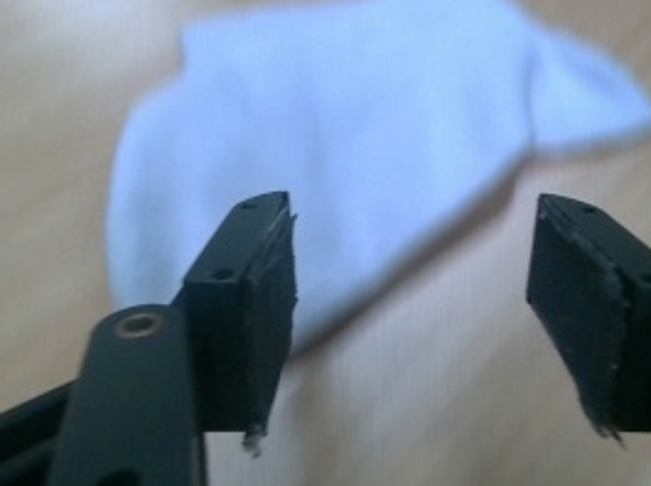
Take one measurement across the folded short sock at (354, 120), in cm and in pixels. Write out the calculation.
Real span: about 14.9 cm
Endpoints: (110, 272), (528, 12)
Span in the image = sqrt((528 - 110)^2 + (272 - 12)^2) = 492 px
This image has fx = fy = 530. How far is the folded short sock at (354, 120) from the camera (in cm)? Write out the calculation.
Distance = focal length * real span / span in the image = 530 * 14.9 / 492 = 16.1 cm
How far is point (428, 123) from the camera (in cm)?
15.6
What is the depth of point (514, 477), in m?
0.121
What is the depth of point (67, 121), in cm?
16.4
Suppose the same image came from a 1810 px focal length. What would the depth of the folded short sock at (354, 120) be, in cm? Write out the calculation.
Distance = focal length * real span / span in the image = 1810 * 14.9 / 492 = 54.8 cm
